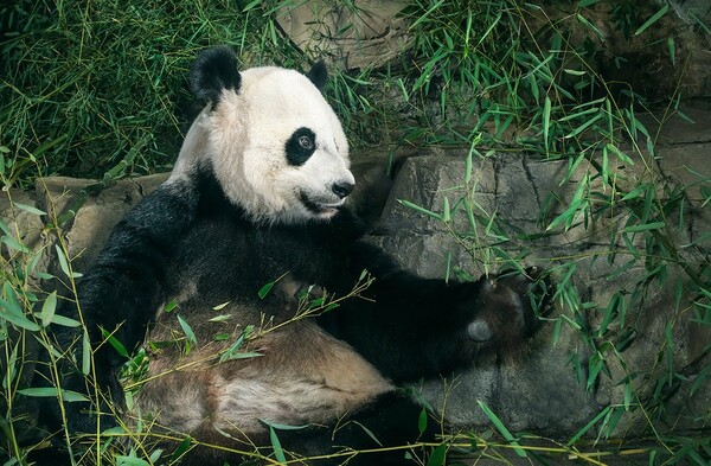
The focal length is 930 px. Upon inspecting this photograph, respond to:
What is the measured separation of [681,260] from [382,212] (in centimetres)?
130

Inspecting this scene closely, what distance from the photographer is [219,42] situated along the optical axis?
429cm

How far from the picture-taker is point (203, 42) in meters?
4.46

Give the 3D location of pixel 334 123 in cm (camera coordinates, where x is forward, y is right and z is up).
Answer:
(346, -8, 40)

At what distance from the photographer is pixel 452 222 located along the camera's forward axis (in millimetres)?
3656

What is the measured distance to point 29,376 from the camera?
381cm

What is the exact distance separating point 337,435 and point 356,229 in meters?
0.77

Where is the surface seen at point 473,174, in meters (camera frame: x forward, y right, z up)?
(3.77, 0.48, 0.23)

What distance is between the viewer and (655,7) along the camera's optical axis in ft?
13.8

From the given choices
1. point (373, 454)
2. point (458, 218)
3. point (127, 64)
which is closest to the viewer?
point (373, 454)

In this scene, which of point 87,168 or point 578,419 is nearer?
point 578,419

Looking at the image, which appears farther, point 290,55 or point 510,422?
point 290,55

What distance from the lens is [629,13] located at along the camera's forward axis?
13.8ft

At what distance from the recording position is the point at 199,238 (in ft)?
10.9

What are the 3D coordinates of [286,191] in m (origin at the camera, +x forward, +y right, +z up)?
(3.31, -0.25, 0.15)

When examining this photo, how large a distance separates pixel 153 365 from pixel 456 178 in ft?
4.63

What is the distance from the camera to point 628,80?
4336mm

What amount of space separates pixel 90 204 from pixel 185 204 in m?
0.83

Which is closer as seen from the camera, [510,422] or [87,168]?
[510,422]

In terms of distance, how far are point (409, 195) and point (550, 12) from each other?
116 cm

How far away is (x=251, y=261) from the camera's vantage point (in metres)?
3.38

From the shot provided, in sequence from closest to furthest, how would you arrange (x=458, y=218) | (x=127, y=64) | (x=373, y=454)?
(x=373, y=454) → (x=458, y=218) → (x=127, y=64)

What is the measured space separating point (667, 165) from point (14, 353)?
2531 mm
